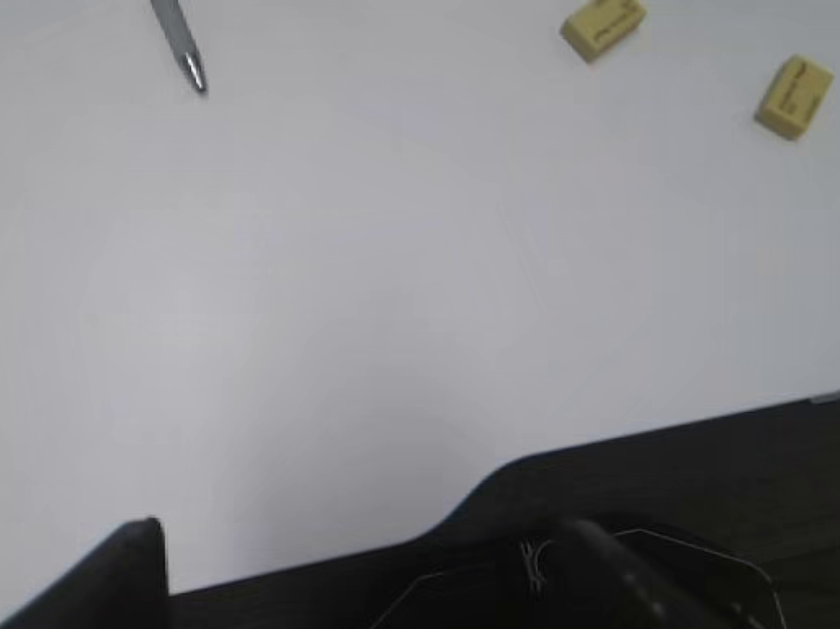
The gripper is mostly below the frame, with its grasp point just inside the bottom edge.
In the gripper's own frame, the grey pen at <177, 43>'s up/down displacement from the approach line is 0.08 metres up.
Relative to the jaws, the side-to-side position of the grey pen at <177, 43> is 0.08 metres to the left.
